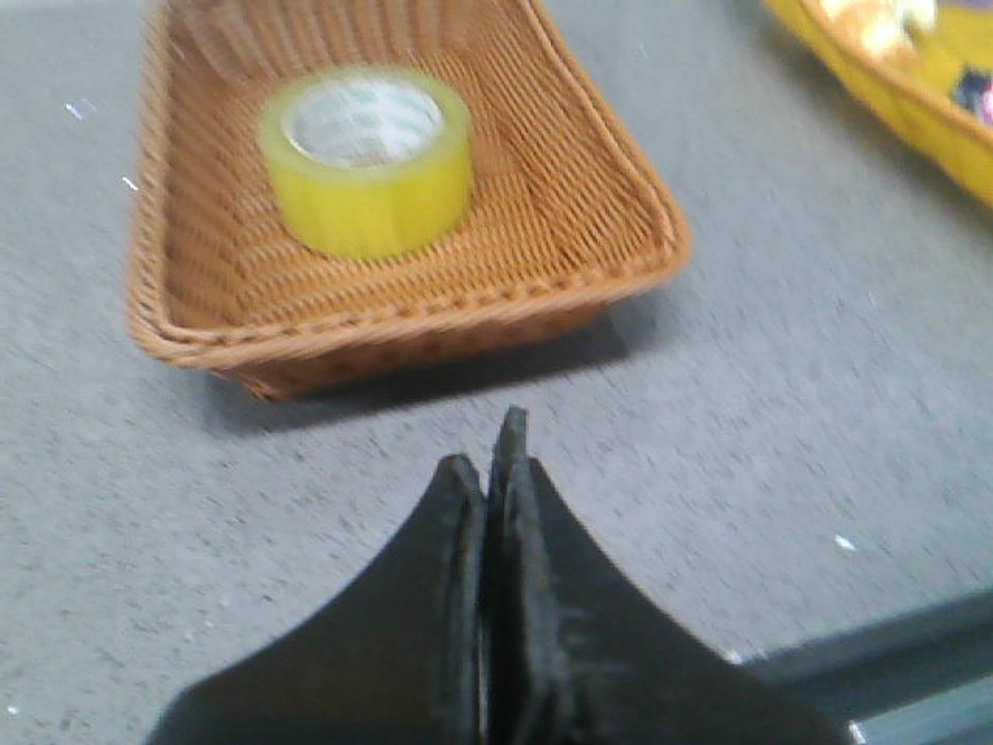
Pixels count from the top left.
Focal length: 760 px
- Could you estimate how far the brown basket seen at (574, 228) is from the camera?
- 16.1 in
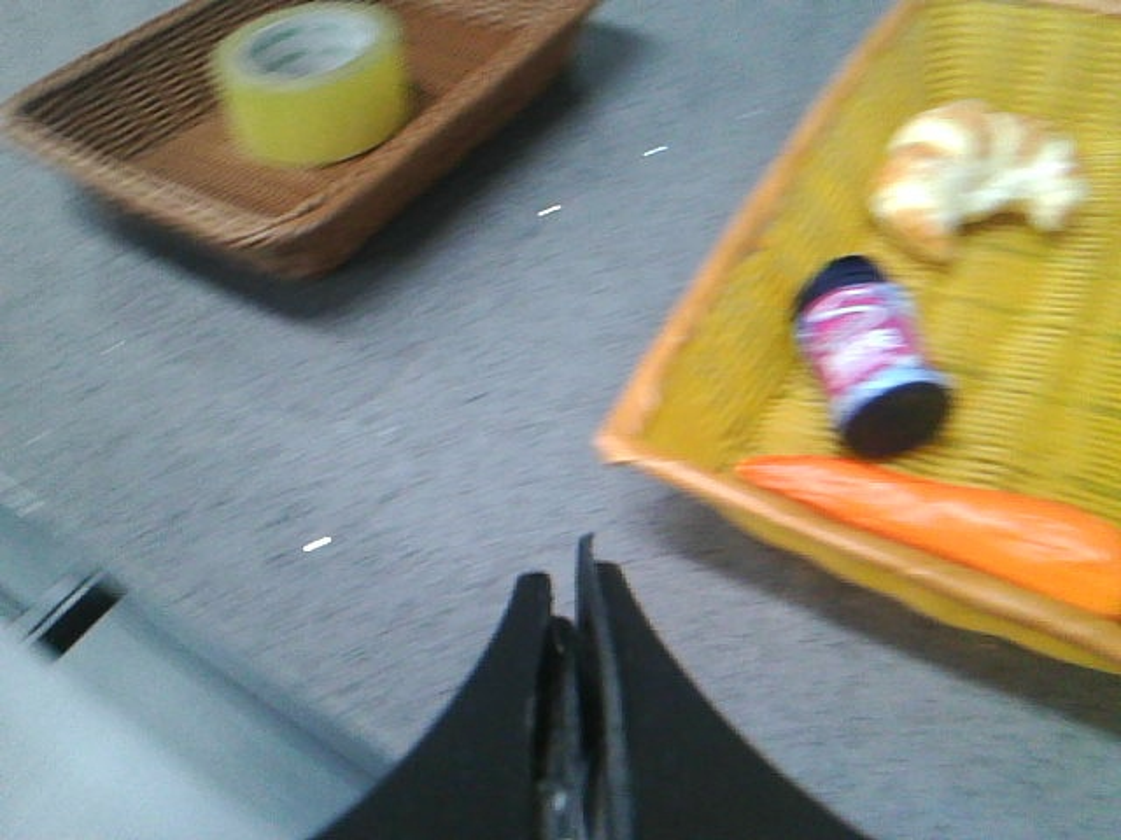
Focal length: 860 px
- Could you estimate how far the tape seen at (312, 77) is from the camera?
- 19.8 in
